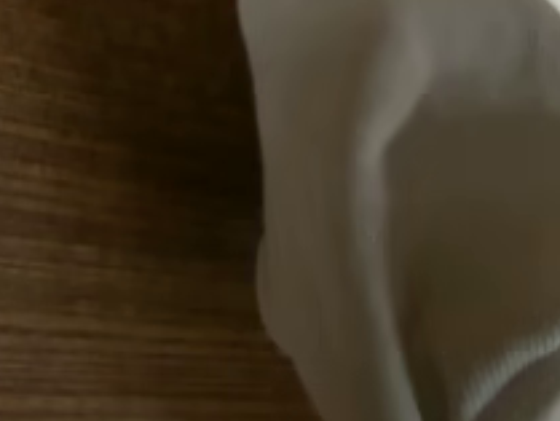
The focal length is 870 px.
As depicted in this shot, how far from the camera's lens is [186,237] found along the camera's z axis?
0.133 metres

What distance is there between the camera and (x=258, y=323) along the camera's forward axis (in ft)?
0.470

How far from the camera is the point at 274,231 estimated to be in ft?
0.426

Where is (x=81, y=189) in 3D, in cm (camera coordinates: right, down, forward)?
(-2.6, -0.3, 12.4)

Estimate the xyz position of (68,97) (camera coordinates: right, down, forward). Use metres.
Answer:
(-0.027, -0.015, 0.119)

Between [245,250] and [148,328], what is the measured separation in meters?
0.018

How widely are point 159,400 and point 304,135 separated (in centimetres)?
5.0

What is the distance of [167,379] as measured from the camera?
142 millimetres

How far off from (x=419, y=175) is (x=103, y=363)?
0.185 ft

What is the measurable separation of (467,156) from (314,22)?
0.028 m

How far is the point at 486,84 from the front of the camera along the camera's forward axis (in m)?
0.117

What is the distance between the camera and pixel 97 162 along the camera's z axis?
0.405 feet

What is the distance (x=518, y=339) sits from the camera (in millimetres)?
97

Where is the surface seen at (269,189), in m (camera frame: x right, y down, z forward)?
(-0.001, -0.003, 0.128)

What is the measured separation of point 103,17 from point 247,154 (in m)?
0.028

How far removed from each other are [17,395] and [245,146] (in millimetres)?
48

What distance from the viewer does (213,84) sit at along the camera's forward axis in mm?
124

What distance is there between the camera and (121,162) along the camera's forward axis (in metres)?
0.125
